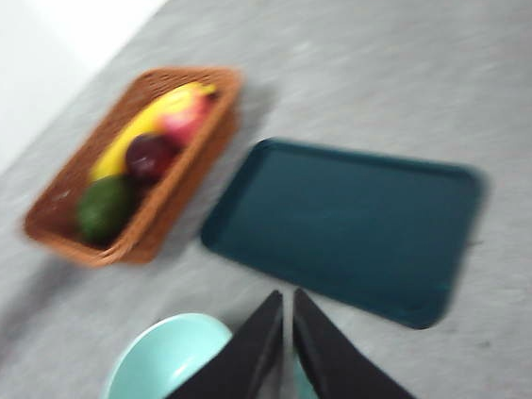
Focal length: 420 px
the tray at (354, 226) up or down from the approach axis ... down
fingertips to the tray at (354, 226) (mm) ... 293
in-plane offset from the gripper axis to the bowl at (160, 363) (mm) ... 110 left and 196 down
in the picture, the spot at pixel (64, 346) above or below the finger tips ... below
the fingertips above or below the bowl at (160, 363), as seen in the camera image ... above
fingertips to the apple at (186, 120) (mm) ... 435
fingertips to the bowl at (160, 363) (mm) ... 297
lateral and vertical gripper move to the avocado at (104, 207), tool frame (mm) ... 205 left and 110 down
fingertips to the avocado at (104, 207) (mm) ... 415
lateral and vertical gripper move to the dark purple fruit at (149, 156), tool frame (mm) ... 161 left and 60 down
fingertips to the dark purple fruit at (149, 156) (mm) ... 423
